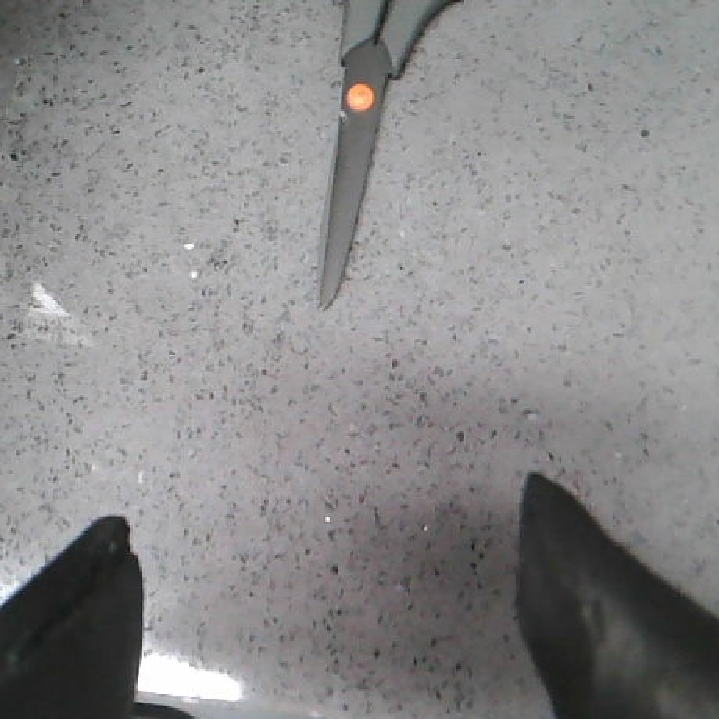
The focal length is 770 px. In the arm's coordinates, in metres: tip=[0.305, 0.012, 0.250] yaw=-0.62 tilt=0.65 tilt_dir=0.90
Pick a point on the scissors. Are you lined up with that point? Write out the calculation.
Scissors: pixel (382, 30)
Where the gripper would land if it went straight down: (323, 580)
Offset right in the image ≈ 0.026 m
Offset up in the image ≈ 0.198 m
Image right, in the arm's axes = (cos(yaw), sin(yaw)) = (cos(-0.62), sin(-0.62)) = (0.814, -0.581)
Image up, in the arm's axes = (-sin(yaw), cos(yaw)) = (0.581, 0.814)
Move = offset right × image right + offset up × image up = 0.026 × (0.814, -0.581) + 0.198 × (0.581, 0.814) = (0.136, 0.146) m
Goal = tip + move = (0.305, 0.012) + (0.136, 0.146) = (0.441, 0.158) m
Length of the move = √(0.136² + 0.146²) = 0.200 m
Lined up (within 0.02 m)? 0.200 ≥ 0.02, so no
